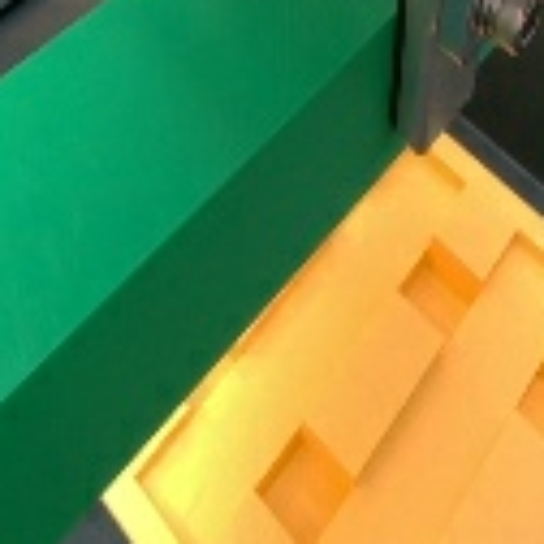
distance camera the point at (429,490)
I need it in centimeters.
Depth: 31.3 centimetres.

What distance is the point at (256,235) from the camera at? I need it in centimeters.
It's 11.2 centimetres away.

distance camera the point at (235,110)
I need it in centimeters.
Roughly 10.5 centimetres from the viewpoint.

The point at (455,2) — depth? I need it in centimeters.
Around 10.6 centimetres.

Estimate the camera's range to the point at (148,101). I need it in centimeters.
Somewhere near 10.7 centimetres.

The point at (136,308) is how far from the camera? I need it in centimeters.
About 9.7 centimetres.

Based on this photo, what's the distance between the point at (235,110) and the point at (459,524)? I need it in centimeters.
I get 23.6 centimetres.

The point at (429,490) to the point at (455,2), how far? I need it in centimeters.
I get 23.6 centimetres.

